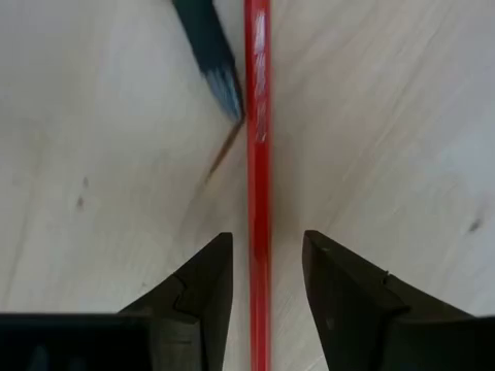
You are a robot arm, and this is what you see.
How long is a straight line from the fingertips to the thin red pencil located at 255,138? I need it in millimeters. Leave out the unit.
36
